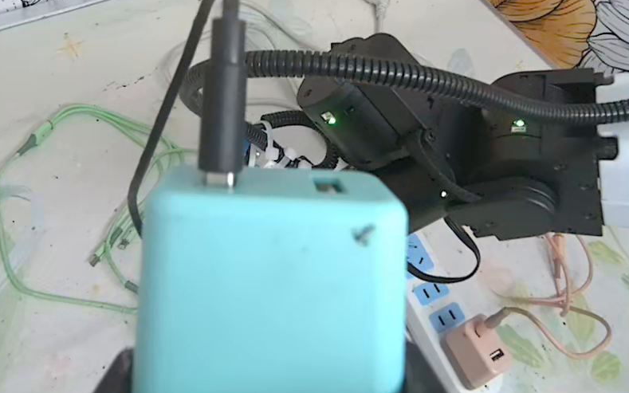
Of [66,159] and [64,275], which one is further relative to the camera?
[66,159]

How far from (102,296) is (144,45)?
10.99 inches

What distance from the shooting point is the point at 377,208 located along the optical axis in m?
0.083

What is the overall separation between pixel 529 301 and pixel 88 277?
42.6cm

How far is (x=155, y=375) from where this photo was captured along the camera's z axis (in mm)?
84

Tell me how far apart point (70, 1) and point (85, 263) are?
33.4cm

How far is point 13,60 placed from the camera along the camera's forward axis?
0.553m

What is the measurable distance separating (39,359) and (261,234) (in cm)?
43.6

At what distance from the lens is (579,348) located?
1.915 feet

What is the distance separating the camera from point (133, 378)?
87 mm

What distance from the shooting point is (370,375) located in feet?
0.283

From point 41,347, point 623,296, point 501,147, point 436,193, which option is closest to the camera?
point 501,147

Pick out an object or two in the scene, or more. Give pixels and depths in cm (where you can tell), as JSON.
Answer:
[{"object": "black cable", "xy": [221, 76]}, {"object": "blue charger", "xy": [267, 276], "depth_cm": 8.2}]

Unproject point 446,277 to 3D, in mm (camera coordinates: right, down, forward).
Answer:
(121, 65, 543)

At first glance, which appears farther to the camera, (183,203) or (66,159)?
(66,159)

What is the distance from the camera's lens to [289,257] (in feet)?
0.268

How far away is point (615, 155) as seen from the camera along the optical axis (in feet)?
0.949

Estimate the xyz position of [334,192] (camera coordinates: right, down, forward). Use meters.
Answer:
(0.003, -0.001, 0.086)
